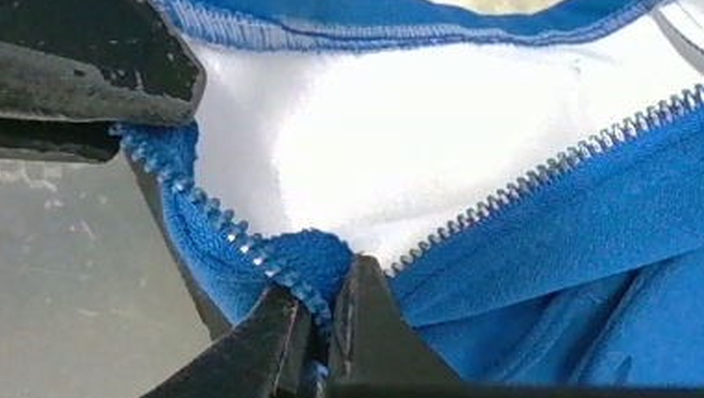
Subtracting the depth of the spot at (75, 156) from that of the spot at (699, 184) gives 49 mm.
From the look of it, the spot at (358, 341) is 97 mm from the camera.
In the comparison between the spot at (54, 180) and the spot at (636, 141), the closer to the camera is the spot at (636, 141).
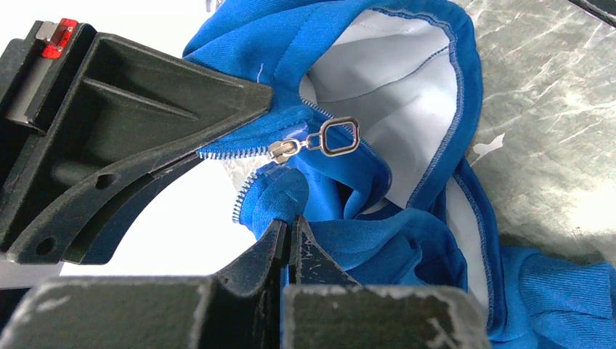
Subtracting the depth of the spot at (190, 86) from that of the spot at (417, 176) gives 183 mm.
From the look of it, the spot at (154, 40) is 709 mm from the camera.
In the comparison between the spot at (63, 67) and the spot at (428, 46), the closer to the camera is the spot at (63, 67).
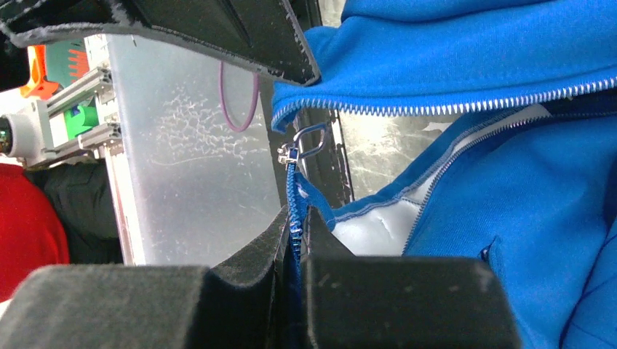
Subtracting the depth of the spot at (164, 121) from that of the spot at (39, 236) gives 196 mm.
From the look of it, the spot at (482, 19) is 133 mm from the camera.
In the comparison between the spot at (558, 323) and the spot at (112, 262), the closer to the camera is the spot at (558, 323).
